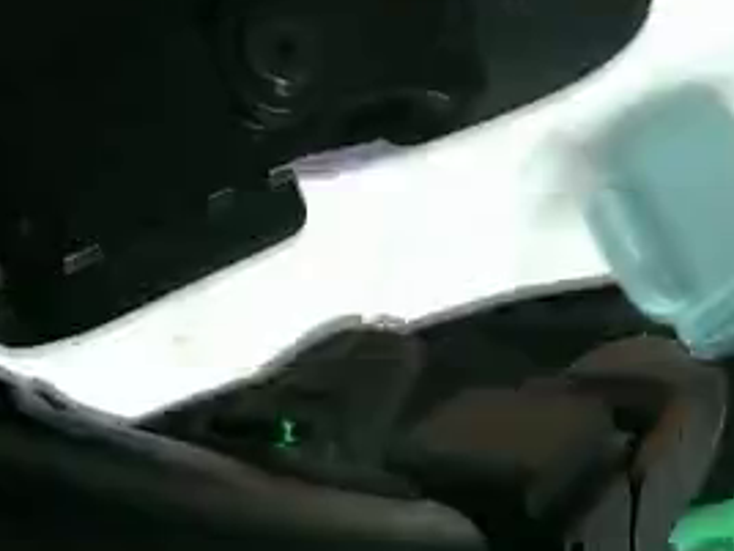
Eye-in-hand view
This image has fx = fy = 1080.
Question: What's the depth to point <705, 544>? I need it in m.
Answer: 1.027 m

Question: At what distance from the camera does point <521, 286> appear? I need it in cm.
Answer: 58.1 cm

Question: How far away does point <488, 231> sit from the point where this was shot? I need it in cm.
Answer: 51.2 cm

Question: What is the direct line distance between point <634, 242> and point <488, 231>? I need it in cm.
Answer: 8.2 cm

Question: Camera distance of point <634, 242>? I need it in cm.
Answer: 45.3 cm

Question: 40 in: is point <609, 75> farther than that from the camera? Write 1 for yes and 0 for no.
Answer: 0

